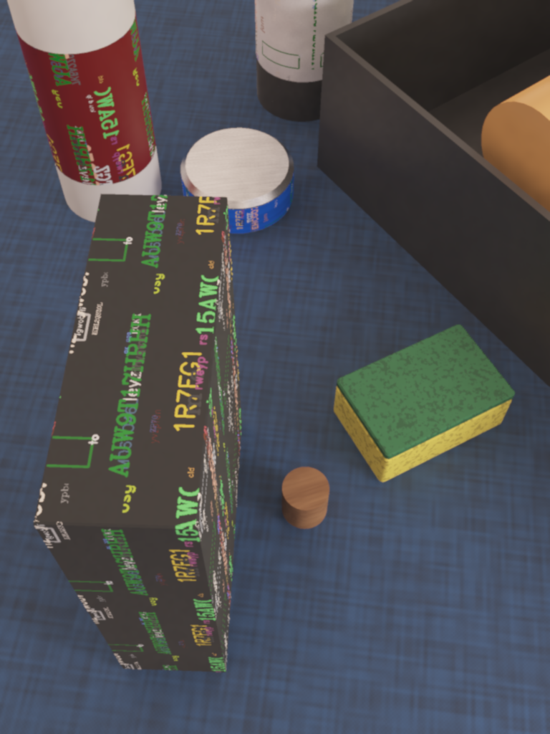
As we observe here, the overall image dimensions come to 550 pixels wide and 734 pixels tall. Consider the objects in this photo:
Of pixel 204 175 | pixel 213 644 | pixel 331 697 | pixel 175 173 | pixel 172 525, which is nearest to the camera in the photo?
pixel 172 525

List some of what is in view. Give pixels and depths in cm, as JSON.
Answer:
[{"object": "box", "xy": [150, 434], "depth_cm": 30.2}, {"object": "can", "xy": [241, 176], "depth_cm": 61.2}]

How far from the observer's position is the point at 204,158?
0.62 metres

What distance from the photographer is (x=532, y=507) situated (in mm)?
508

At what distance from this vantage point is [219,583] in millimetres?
387

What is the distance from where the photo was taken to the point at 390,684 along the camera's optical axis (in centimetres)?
45.1

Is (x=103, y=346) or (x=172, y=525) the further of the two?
(x=103, y=346)

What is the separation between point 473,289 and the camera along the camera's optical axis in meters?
0.57

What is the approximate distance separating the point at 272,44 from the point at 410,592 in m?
0.42

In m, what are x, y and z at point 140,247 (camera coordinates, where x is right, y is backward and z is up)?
(-0.057, -0.351, 0.050)

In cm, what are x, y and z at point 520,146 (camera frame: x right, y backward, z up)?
(14.7, -49.8, 13.2)

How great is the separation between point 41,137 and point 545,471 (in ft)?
1.55

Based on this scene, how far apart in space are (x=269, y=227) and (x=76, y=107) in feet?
0.55

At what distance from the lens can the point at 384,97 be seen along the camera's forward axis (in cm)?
54.6

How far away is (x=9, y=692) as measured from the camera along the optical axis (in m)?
0.45

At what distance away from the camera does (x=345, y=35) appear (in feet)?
1.88

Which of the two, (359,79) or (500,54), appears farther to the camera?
(500,54)

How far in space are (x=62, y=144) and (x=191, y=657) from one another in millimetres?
353
